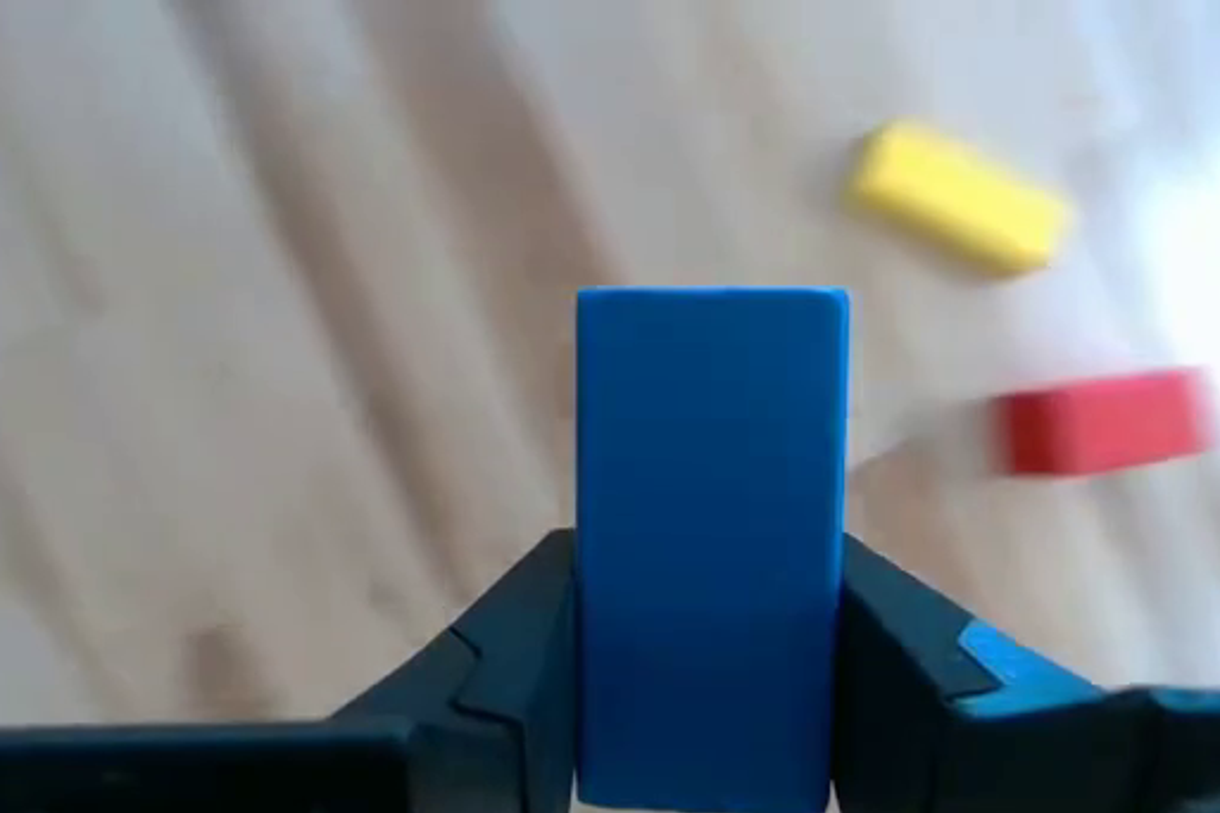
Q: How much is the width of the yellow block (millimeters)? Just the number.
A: 30
